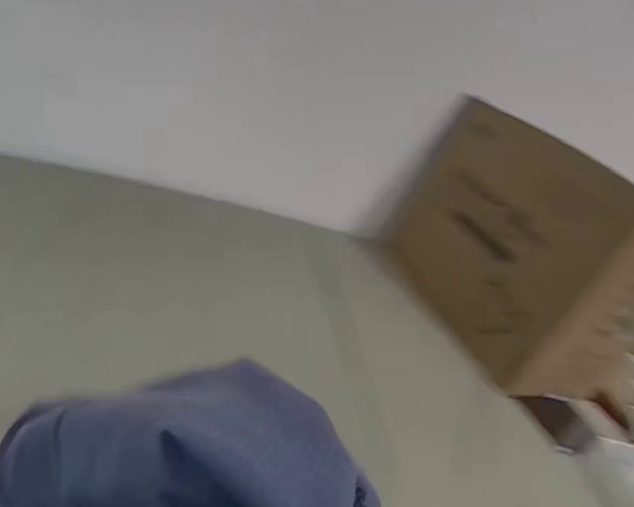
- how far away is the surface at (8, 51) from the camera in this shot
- 66.7 cm.
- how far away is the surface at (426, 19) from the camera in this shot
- 95.6 cm.
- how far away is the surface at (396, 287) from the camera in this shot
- 104.8 cm.
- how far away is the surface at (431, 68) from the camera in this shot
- 103.3 cm.
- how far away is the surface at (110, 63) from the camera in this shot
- 76.9 cm.
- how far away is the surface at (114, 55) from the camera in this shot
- 76.4 cm.
